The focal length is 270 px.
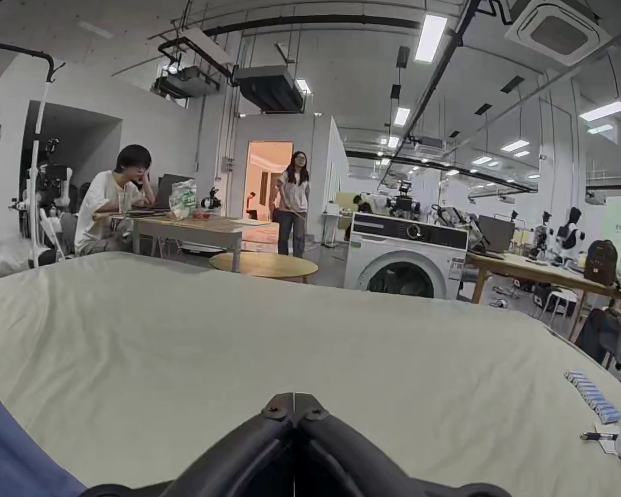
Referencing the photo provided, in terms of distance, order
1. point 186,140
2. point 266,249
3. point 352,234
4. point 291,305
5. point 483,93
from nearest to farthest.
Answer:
point 291,305
point 352,234
point 266,249
point 186,140
point 483,93

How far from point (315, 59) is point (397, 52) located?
2.161 metres

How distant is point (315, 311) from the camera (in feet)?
2.331

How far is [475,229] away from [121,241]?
2.166m

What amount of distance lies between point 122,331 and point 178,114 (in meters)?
6.269

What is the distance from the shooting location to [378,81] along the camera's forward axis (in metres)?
7.013

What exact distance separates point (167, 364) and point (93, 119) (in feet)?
17.637

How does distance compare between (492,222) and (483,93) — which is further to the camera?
(483,93)

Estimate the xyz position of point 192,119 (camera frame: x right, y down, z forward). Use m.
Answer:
(-2.704, -3.102, 5.552)

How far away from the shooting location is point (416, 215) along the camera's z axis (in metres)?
2.390

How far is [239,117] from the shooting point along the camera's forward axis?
6164 millimetres

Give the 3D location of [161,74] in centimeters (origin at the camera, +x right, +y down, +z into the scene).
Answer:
(-309.6, -387.1, 448.7)

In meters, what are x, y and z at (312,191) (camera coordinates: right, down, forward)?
(0.057, -1.328, 6.184)

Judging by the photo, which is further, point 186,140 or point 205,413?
point 186,140

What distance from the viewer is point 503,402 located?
34.2 centimetres

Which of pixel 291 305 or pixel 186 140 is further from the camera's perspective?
pixel 186 140

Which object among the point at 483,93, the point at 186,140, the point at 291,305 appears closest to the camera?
the point at 291,305

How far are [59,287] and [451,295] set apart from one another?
1.600 metres

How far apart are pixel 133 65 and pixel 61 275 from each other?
645.7cm

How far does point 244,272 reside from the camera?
1.538 m

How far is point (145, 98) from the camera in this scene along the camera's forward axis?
4155 mm

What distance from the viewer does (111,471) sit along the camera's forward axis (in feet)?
0.517

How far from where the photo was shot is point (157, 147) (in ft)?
15.524
